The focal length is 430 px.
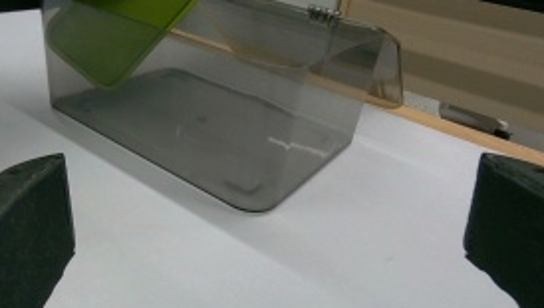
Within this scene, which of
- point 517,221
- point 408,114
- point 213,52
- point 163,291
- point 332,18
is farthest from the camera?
point 408,114

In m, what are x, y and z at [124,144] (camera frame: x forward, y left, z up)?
(0.314, 0.111, 0.007)

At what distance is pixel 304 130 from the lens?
26.7 centimetres

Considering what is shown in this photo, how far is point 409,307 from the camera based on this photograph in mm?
232

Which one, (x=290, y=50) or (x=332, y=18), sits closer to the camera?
(x=332, y=18)

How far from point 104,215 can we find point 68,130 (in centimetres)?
11.3

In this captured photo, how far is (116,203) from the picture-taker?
260 mm

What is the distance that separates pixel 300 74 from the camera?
0.233 meters

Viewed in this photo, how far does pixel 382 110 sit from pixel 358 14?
1.127 meters

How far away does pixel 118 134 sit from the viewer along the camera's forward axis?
0.313 metres

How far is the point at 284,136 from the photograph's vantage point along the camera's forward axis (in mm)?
251

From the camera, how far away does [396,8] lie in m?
1.435

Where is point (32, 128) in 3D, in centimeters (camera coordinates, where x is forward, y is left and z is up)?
(31.8, 18.6, 2.0)

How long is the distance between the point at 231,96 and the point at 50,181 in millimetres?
169

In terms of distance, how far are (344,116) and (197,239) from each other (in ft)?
0.488

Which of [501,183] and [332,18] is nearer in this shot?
[501,183]

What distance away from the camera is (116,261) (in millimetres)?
220

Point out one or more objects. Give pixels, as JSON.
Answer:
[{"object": "clear grey plastic box", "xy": [229, 118]}]
